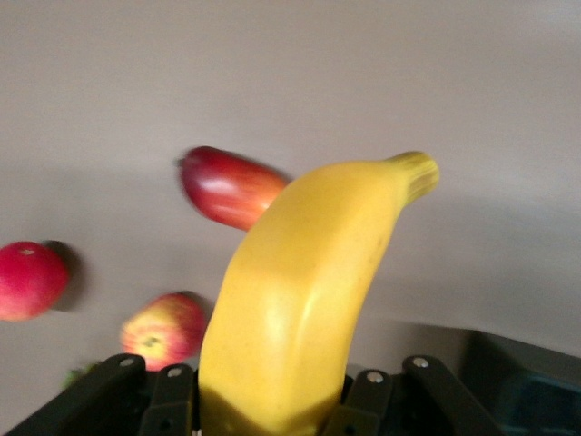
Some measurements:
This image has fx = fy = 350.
### depth from camera for the banana located at (309, 292)
A) 0.129 m
B) 0.091 m
B)

### what's the real distance the box located at (526, 391) to the spot at (411, 300)
A) 0.114 m
B) 0.372 m
C) 0.206 m
D) 0.063 m
A)

### The box located at (526, 391) vs the small apple located at (163, 328), which is nearer the lens?
A) the small apple
B) the box
B)

